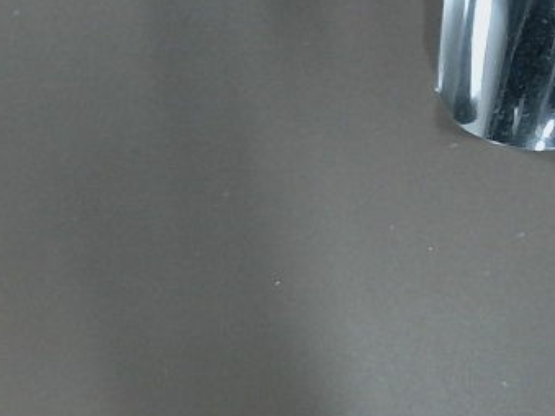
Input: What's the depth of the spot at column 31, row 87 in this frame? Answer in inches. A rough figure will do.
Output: 13 in
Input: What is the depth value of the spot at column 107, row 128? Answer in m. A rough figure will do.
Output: 0.33 m
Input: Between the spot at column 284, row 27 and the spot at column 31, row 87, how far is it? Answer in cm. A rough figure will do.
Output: 11 cm
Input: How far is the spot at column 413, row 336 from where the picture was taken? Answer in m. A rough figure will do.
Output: 0.32 m
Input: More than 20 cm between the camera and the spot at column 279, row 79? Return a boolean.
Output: true
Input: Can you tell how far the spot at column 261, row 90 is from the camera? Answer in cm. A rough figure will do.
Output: 32 cm
